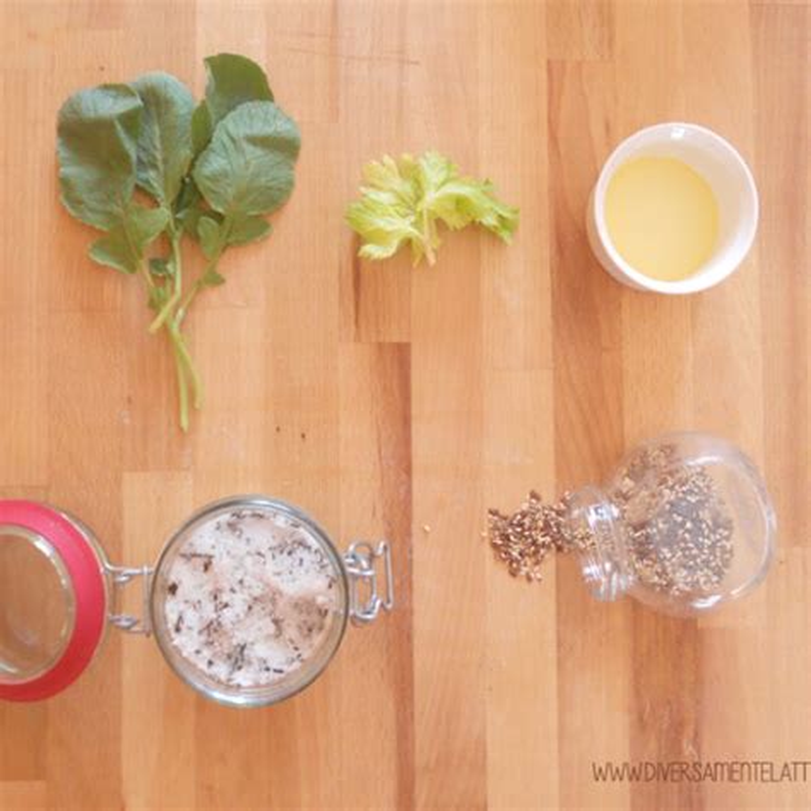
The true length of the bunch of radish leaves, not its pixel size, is 16.0 cm.
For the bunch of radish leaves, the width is 9.9 cm.
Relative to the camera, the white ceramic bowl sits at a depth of 67.4 cm.
